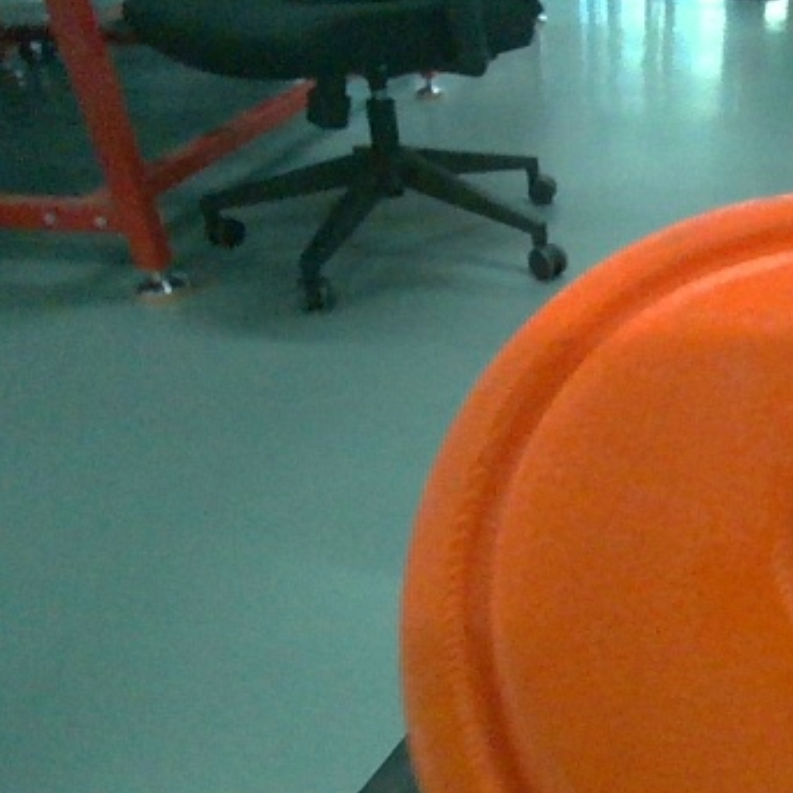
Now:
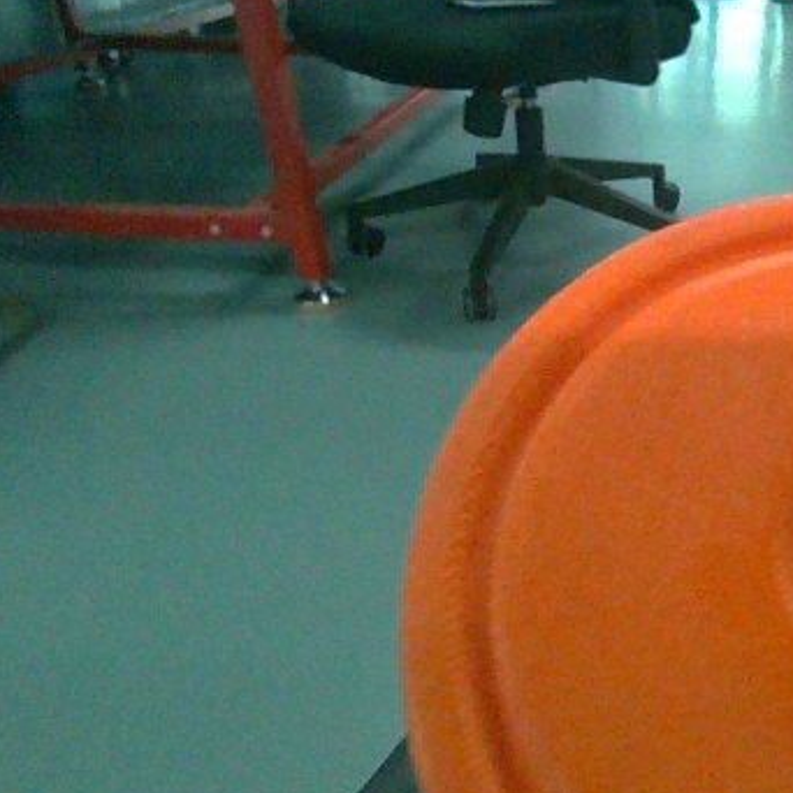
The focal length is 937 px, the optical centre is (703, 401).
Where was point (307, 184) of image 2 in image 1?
[139, 175]
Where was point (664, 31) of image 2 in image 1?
[496, 22]
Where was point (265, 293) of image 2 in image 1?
[107, 282]
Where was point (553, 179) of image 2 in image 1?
[407, 171]
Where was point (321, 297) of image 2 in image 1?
[163, 287]
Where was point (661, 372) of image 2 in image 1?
moved
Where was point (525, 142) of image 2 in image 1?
[378, 133]
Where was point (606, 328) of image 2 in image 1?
moved
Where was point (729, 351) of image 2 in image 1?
moved
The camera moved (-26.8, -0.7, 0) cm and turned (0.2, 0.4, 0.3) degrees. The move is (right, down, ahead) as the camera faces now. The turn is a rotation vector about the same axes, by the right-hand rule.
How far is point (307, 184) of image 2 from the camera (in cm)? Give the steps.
Match in image 1: (139, 175)
Lens distortion: small
Corrected for the turn = (139, 175) rotated by (-0.2, -0.4, -0.3) degrees = (129, 180)
Parallax in x = 129 - 307 = -178 px
Pixels from centre = 129 - 703 = -574 px
Depth = (focal length · move right - pixels from centre · move ahead) / parallax = (937 · (-26.8) - (-574) · 0) / (-178) = (-25111.6 - 0) / (-178) = -25111.6 / (-178) = 141.1 cm
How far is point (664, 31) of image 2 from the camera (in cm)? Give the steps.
Match in image 1: (496, 22)
Lens distortion: small
Corrected for the turn = (496, 22) rotated by (-0.2, -0.4, -0.3) degrees = (487, 26)
Parallax in x = 487 - 664 = -177 px
Pixels from centre = 487 - 703 = -216 px
Depth = (focal length · move right - pixels from centre · move ahead) / parallax = (937 · (-26.8) - (-216) · 0) / (-177) = (-25111.6 - 0) / (-177) = -25111.6 / (-177) = 141.9 cm
